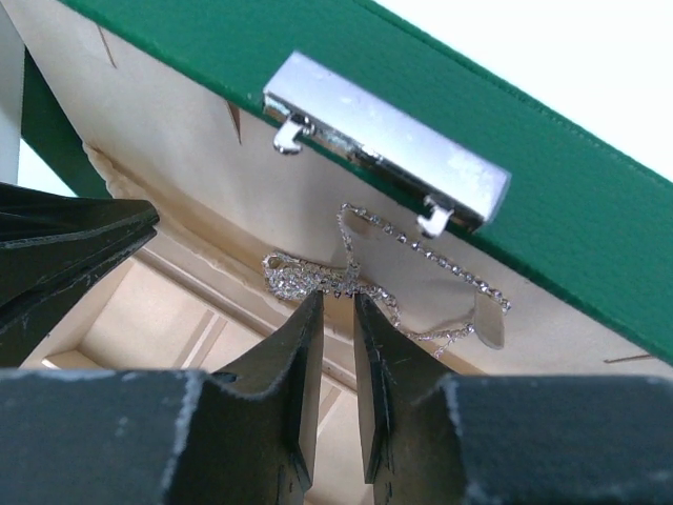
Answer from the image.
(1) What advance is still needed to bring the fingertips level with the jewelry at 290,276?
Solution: 14 millimeters.
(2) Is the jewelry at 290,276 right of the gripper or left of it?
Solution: Left, that's it.
